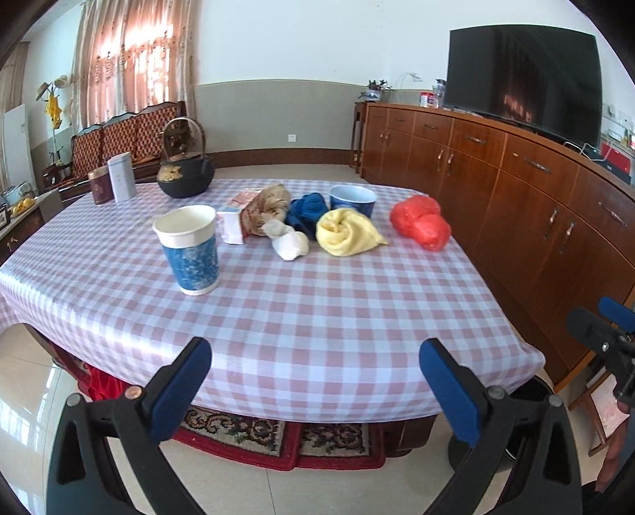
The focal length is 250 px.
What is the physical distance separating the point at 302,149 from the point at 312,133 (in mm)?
222

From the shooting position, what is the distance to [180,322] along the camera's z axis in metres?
0.217

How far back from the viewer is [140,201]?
0.504 m

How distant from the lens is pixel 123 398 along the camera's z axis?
0.172 feet

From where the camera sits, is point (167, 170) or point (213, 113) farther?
point (213, 113)

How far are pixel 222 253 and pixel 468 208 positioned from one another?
1.185 metres

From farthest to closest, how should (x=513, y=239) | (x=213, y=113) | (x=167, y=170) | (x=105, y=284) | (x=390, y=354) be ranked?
(x=213, y=113) → (x=513, y=239) → (x=167, y=170) → (x=105, y=284) → (x=390, y=354)

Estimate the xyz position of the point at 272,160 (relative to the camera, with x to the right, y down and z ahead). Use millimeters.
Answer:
(-496, -1078, 2580)

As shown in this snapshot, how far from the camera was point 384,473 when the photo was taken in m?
0.405

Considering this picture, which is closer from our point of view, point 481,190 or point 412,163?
point 481,190

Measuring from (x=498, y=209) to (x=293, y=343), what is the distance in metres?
1.097

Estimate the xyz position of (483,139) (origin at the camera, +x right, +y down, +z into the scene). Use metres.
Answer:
(0.777, -0.561, 0.874)

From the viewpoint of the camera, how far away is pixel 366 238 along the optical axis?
0.323 meters

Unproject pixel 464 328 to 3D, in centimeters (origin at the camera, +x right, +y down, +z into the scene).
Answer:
(16.1, 7.6, 22.8)

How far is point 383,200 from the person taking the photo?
1.740ft

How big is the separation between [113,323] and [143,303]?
0.046 m

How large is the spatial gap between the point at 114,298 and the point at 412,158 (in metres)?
1.690

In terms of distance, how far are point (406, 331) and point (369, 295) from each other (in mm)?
62

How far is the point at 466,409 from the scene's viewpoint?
0.059 meters

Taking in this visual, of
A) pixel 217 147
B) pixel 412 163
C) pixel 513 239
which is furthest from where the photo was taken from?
pixel 217 147

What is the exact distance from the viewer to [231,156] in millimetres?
2451

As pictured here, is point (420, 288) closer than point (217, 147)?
Yes

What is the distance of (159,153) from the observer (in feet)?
5.940
